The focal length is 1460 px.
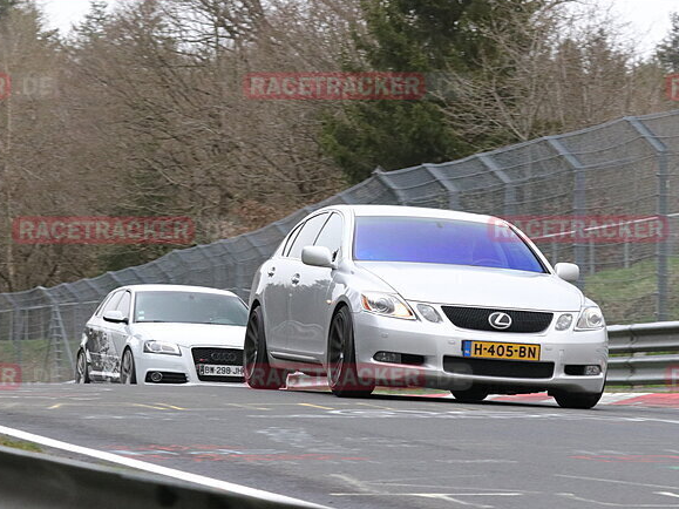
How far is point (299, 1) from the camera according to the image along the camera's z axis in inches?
1786

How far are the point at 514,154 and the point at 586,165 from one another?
1.08 metres

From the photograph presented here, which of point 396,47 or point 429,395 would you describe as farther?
point 396,47

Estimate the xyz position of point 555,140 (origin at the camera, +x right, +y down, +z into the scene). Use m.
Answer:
(2.37, -1.26, 16.02)

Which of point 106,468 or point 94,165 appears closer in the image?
point 106,468

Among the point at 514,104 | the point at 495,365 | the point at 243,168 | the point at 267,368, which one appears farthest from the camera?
the point at 243,168

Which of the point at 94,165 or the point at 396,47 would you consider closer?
the point at 396,47

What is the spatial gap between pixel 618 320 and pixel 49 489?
1251 centimetres

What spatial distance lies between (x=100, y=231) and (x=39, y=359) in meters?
14.0

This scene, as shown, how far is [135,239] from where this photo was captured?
46.5 meters

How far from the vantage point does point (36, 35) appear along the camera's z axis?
55.8 meters

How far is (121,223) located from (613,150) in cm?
3288

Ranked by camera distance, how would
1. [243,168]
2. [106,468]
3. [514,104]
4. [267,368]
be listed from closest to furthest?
[106,468] → [267,368] → [514,104] → [243,168]

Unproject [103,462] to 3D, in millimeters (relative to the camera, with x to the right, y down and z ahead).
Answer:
(-1022, 903, 6352)

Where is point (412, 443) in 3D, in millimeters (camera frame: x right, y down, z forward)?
(370, 963, 7426)

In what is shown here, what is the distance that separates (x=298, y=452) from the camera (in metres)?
7.04

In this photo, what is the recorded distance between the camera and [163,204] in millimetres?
45273

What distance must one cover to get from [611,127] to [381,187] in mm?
3873

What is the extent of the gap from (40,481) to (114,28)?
140ft

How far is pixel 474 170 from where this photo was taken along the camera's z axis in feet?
55.5

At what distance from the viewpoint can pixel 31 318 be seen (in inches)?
1426

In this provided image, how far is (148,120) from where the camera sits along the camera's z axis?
145 ft

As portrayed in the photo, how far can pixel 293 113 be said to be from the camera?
42472mm
